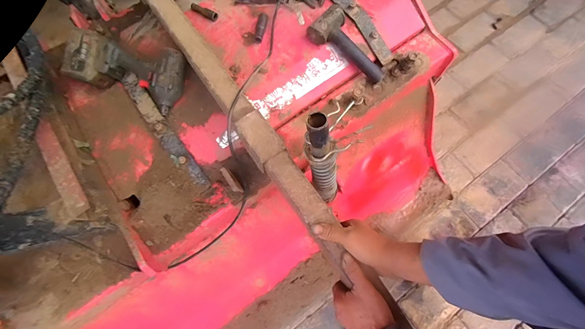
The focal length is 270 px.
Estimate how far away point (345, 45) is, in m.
0.654
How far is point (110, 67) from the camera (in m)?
0.582
